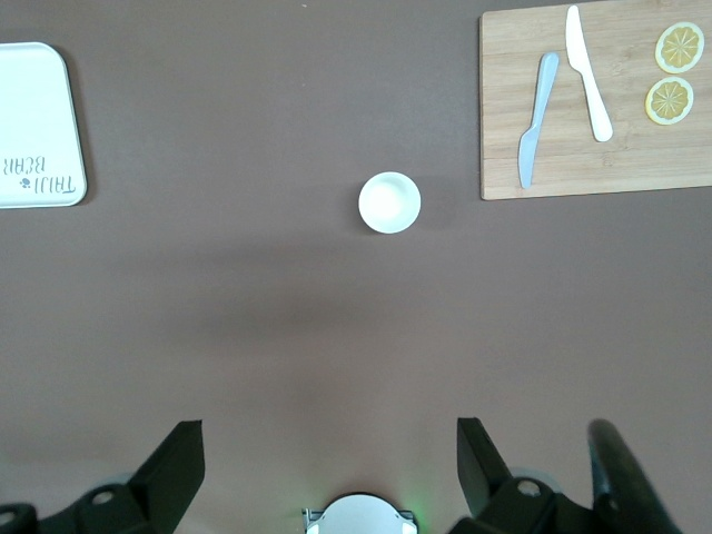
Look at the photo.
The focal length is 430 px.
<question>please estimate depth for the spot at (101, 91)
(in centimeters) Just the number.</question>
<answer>59.9</answer>
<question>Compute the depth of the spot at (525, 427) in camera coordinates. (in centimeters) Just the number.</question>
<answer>68.0</answer>
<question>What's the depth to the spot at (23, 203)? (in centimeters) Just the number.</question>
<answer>63.3</answer>
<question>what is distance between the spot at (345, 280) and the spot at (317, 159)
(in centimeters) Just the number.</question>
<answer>18.0</answer>
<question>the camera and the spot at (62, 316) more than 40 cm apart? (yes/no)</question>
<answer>yes</answer>
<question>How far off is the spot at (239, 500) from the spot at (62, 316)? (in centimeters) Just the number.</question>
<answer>41.8</answer>
